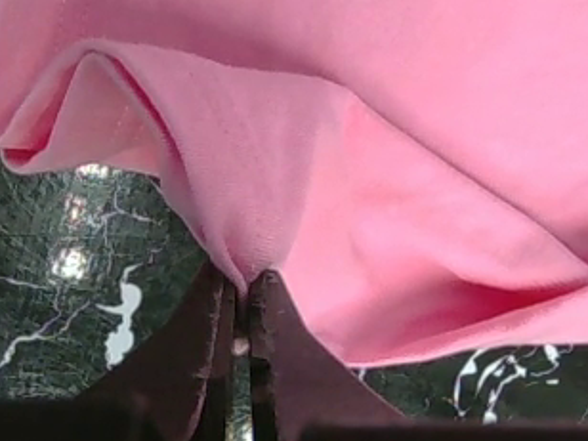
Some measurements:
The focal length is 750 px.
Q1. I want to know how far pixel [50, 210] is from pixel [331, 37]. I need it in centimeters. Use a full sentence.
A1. A straight line from pixel [50, 210] to pixel [331, 37] would be 9.1 centimeters long.

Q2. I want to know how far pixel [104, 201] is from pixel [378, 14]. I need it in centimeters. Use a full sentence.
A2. A straight line from pixel [104, 201] to pixel [378, 14] would be 9.3 centimeters long.

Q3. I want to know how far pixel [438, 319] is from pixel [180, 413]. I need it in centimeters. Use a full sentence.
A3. A straight line from pixel [438, 319] to pixel [180, 413] would be 19.3 centimeters long.

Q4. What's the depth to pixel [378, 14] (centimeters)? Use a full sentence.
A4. Looking through the camera, pixel [378, 14] is about 20.7 centimeters away.

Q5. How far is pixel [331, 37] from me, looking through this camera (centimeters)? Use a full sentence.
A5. The estimated depth of pixel [331, 37] from the camera is 20.4 centimeters.

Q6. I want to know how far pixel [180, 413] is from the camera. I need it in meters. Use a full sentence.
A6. The range from the camera to pixel [180, 413] is 0.075 meters.

